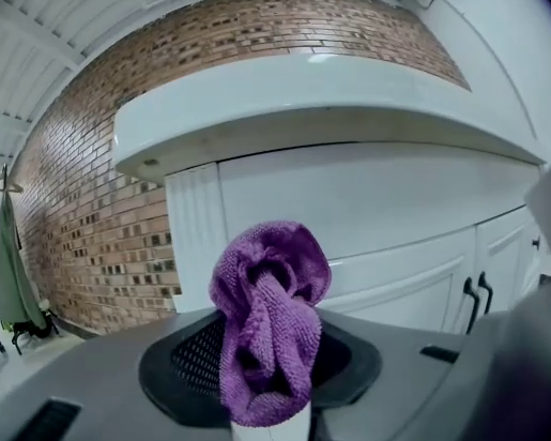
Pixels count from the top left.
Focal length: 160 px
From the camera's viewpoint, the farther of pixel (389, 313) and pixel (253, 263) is pixel (389, 313).
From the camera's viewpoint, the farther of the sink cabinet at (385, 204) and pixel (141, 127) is the sink cabinet at (385, 204).
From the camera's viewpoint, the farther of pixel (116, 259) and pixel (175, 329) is pixel (116, 259).
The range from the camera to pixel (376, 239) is 12.4 cm.
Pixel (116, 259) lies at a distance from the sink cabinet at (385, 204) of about 100.8 cm.
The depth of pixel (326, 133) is 10.4 cm.
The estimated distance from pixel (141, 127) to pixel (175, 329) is 11.1 cm.
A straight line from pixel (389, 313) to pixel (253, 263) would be 15.3 cm long.
